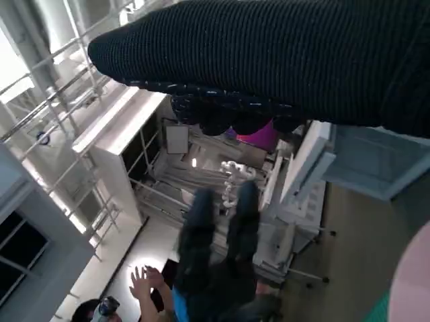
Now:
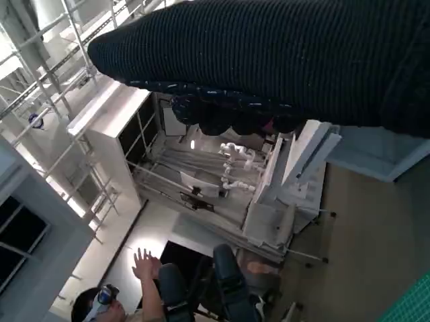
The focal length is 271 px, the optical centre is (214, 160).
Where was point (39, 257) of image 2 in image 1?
[38, 273]
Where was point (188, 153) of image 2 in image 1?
[189, 171]
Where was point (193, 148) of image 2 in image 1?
[194, 166]
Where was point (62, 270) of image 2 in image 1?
[60, 287]
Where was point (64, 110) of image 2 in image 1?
[70, 127]
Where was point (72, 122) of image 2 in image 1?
[78, 139]
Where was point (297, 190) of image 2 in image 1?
[297, 208]
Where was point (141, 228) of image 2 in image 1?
[141, 246]
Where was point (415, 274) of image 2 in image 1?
hidden
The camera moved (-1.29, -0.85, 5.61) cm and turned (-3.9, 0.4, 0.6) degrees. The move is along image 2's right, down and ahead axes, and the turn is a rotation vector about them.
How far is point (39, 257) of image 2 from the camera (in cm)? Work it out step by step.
Match in image 1: (38, 273)
Lens distortion: small
With the camera's turn undone = (38, 273) rotated by (3.9, -0.4, -0.6) degrees = (41, 254)
Disparity in y = 254 − 257 = -3 px, too small to triangulate
Estimated depth ≈ 293.0 cm
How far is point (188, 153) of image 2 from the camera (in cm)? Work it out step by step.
Match in image 1: (189, 171)
Lens distortion: small
With the camera's turn undone = (189, 171) rotated by (3.9, -0.4, -0.6) degrees = (187, 153)
Disparity in x = 187 − 188 = -1 px, too small to triangulate
Estimated depth ≈ 486.7 cm
